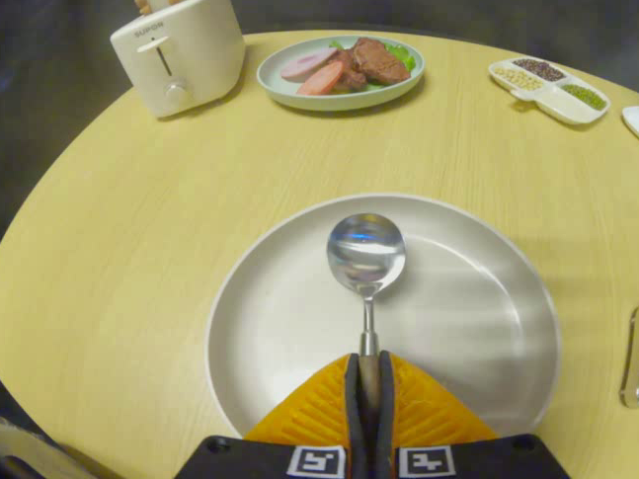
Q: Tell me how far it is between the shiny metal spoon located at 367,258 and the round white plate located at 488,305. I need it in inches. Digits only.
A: 3.5
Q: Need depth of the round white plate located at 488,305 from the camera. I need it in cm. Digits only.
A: 18.5
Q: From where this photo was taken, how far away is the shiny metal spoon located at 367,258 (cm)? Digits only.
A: 17.9
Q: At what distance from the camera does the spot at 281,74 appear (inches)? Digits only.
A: 15.3
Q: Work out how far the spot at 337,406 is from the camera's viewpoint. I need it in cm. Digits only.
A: 9.7
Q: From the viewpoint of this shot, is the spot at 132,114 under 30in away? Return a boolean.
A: true
